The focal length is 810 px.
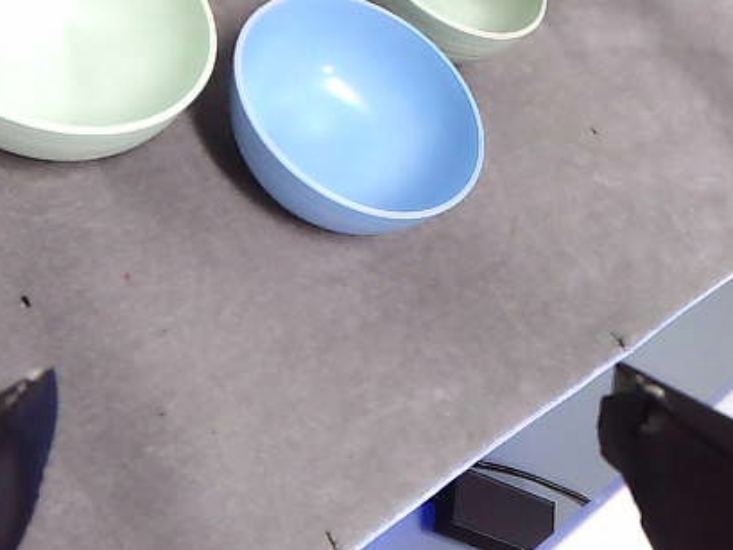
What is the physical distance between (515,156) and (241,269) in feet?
0.713

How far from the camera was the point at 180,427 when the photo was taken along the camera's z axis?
0.337 meters

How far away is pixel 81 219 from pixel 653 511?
0.990 ft

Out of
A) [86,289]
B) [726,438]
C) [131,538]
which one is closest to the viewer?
[726,438]

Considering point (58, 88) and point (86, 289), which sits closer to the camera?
point (86, 289)

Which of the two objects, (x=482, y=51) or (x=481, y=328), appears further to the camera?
(x=482, y=51)

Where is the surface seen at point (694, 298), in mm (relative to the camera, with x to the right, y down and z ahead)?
(209, 14, 533)

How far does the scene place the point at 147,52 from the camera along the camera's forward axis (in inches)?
15.31

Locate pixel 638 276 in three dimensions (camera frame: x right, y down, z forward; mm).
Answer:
(170, 1, 517)

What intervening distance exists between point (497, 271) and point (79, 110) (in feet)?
0.786

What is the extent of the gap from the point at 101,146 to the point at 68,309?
70 mm

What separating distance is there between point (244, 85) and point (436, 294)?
0.487 feet

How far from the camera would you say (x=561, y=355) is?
1.496 ft

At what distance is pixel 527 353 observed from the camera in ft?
1.459

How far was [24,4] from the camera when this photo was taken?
0.380 metres

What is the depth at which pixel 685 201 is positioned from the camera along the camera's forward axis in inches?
22.81

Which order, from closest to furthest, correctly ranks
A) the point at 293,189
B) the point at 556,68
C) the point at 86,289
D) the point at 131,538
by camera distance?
the point at 131,538 < the point at 86,289 < the point at 293,189 < the point at 556,68

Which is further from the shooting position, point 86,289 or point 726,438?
point 86,289

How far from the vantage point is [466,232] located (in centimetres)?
46.9

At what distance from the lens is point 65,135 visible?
31.2cm

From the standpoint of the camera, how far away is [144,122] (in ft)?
1.077

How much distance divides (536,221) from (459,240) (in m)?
0.065

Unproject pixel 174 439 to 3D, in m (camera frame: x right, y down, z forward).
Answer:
(-0.078, 0.067, 0.333)
